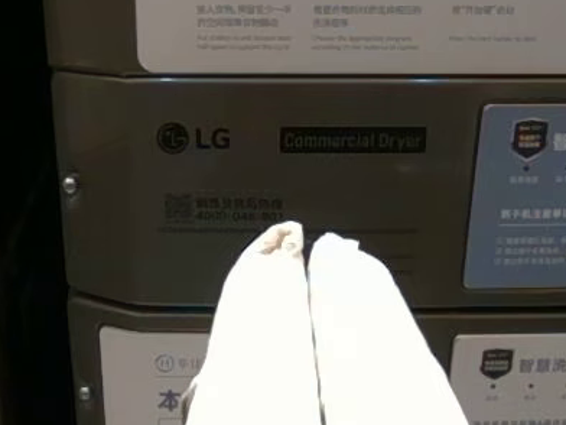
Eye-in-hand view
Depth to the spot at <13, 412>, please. about 60.6 cm
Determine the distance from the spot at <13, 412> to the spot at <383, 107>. about 31.2 cm
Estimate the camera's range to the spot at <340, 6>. about 49.0 cm
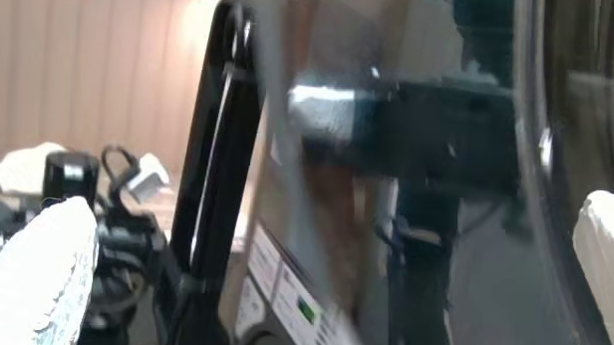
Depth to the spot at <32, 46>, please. about 168.2 cm
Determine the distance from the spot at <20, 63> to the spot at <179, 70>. about 41.4 cm
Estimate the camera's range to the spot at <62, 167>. about 66.6 cm
